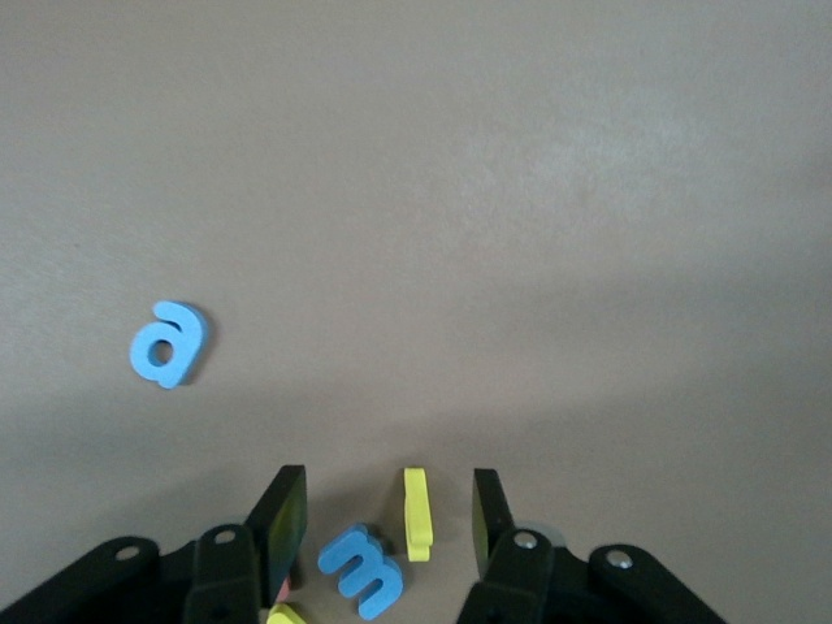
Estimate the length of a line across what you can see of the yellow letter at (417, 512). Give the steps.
Real size ≈ 3.8 cm
Endpoints: (414, 466), (421, 562)
Size in the image = √((421 - 414)² + (562 - 466)²) = 96 px
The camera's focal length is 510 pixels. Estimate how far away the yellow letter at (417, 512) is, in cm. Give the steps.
Distance from the camera = focal length × real size / size in the image = 510 × 3.8 / 96 = 20.2 cm
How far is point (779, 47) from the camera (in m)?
0.230
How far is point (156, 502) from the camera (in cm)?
21.2
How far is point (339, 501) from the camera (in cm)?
21.9
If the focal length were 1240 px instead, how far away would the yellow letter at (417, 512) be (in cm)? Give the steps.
Distance from the camera = focal length × real size / size in the image = 1240 × 3.8 / 96 = 49.1 cm
